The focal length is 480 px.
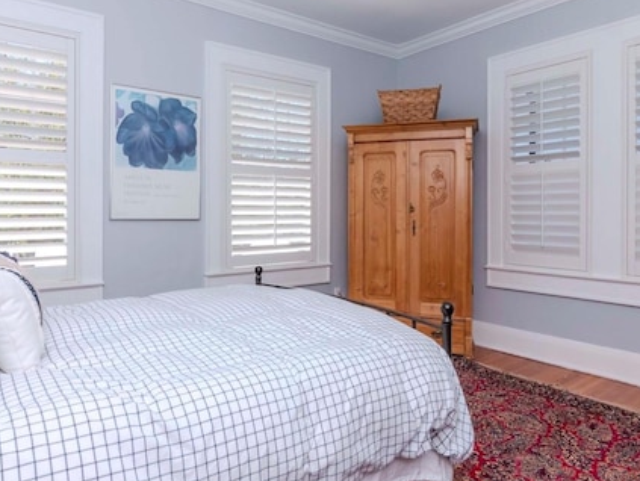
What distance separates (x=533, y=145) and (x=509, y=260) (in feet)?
3.15

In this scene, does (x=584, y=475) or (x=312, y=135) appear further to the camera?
(x=312, y=135)

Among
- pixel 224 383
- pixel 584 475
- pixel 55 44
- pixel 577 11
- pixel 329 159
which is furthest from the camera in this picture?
pixel 329 159

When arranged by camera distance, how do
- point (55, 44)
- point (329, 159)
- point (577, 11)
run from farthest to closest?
point (329, 159) → point (577, 11) → point (55, 44)

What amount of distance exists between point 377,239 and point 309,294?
1.73 metres

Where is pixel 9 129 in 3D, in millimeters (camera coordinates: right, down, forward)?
(-1861, -670, 2830)

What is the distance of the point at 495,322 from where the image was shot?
422 cm

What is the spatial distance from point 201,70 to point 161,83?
347 millimetres

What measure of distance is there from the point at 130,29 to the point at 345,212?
2360mm

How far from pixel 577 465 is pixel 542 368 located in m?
1.48

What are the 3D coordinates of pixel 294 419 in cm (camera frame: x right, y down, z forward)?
(-7, 51, 141)

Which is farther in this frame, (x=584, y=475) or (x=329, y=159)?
(x=329, y=159)

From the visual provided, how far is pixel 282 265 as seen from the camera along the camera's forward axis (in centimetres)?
410

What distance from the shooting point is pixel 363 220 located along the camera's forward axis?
4.19 metres

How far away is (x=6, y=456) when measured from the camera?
1.06 meters

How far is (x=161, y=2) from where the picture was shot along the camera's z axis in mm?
3360

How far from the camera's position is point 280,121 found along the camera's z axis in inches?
159

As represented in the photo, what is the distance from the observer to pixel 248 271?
3.89 m

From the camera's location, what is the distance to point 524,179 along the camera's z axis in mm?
3949

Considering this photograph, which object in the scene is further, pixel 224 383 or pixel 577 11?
pixel 577 11

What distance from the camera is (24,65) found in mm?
2855

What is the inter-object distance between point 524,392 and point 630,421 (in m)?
0.58

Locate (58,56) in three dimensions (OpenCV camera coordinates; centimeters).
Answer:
(-167, -117, 298)
